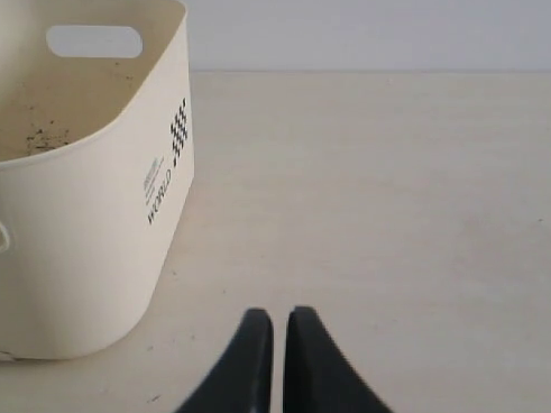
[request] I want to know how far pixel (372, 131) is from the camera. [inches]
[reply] around 20.6 in
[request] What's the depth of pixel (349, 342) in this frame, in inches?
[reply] around 12.8 in
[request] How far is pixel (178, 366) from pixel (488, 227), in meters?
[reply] around 0.241 m
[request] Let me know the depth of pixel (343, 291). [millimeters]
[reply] around 359 mm
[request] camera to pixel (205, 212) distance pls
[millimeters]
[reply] around 432 mm
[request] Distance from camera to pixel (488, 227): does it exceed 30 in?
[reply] no
